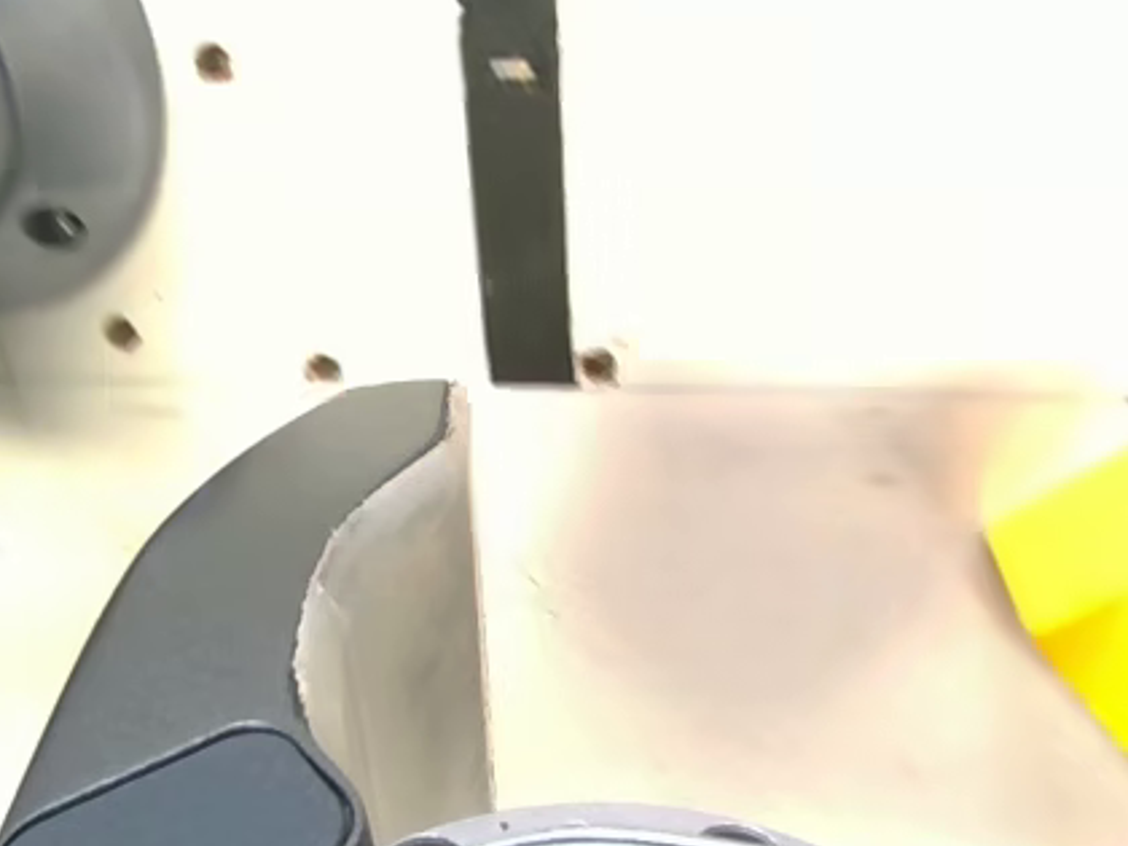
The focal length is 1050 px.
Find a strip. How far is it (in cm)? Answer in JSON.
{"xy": [508, 111], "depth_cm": 21.1}
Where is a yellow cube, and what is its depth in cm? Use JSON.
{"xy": [1118, 589], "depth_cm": 20.1}
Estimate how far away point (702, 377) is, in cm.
23.2
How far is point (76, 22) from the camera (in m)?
0.21
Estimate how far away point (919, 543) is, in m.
0.24
